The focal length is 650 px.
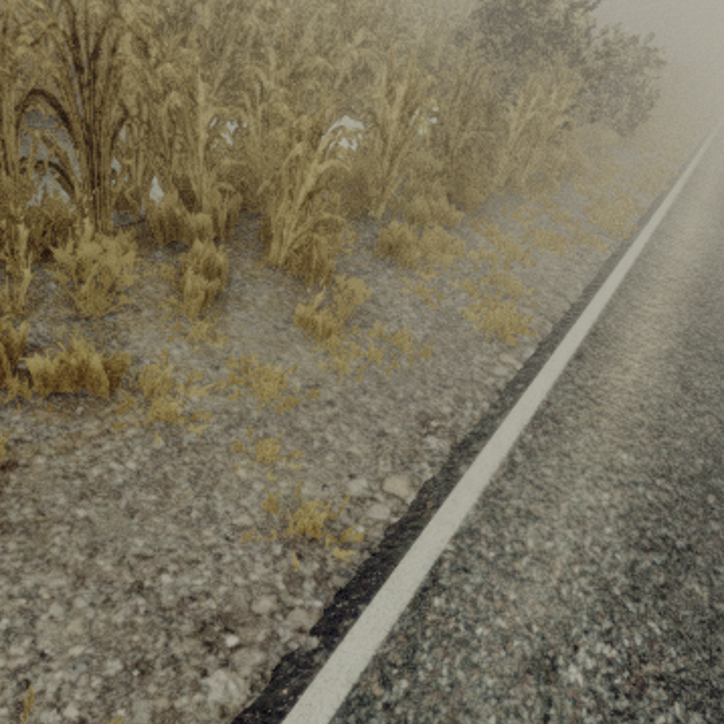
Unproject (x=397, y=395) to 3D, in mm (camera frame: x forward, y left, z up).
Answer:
(5167, -308, -279)

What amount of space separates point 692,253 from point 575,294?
13.7 ft

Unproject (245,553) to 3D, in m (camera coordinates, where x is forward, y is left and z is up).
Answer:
(3.59, 0.61, -1.05)

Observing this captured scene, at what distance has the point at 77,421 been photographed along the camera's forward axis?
13.3 ft

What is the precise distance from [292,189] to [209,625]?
3.84 metres

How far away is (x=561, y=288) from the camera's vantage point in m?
8.00

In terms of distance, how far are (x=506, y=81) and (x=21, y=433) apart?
1243 cm

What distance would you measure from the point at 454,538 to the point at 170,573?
5.22ft

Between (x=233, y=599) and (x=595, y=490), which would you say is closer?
(x=233, y=599)

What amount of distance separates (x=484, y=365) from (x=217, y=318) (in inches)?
92.2

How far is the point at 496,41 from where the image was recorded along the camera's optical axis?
1373cm

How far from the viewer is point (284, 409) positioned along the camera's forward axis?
464 cm

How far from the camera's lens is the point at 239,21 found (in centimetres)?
848

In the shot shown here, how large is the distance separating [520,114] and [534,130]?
2.27ft

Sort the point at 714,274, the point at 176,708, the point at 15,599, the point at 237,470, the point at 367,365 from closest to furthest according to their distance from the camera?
the point at 176,708 < the point at 15,599 < the point at 237,470 < the point at 367,365 < the point at 714,274

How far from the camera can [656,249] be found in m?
10.2

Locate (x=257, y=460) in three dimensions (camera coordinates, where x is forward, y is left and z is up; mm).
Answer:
(4152, 623, -627)

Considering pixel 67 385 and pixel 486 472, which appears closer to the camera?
pixel 67 385

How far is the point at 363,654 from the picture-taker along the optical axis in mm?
3094

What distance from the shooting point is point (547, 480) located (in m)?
4.54

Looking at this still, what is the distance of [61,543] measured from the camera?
3.37 metres

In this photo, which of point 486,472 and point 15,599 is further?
point 486,472

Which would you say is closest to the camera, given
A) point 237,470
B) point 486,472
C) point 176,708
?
point 176,708
